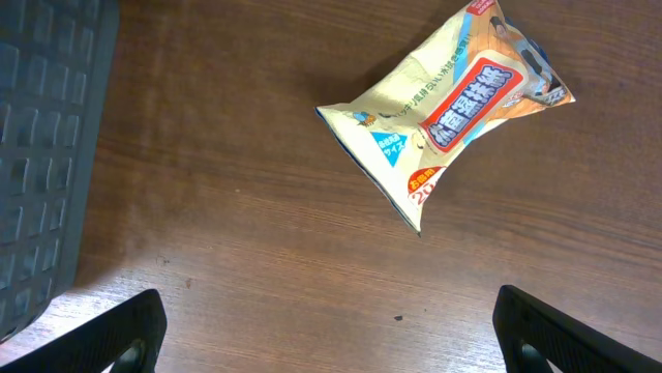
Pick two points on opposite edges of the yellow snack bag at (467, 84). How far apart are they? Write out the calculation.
True span ≈ 18.4 cm
Opposite edges: (365, 172), (524, 36)
Span in pixels = √((524 − 365)² + (172 − 36)²) = 209 px
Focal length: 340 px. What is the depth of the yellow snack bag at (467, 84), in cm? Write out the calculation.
Distance = focal length × true span / span in pixels = 340 × 18.4 / 209 = 29.9 cm
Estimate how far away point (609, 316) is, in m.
0.334
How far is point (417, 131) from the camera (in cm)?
27.8
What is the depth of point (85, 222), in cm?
33.8
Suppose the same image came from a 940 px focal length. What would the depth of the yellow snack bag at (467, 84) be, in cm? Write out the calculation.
Distance = focal length × true span / span in pixels = 940 × 18.4 / 209 = 82.8 cm
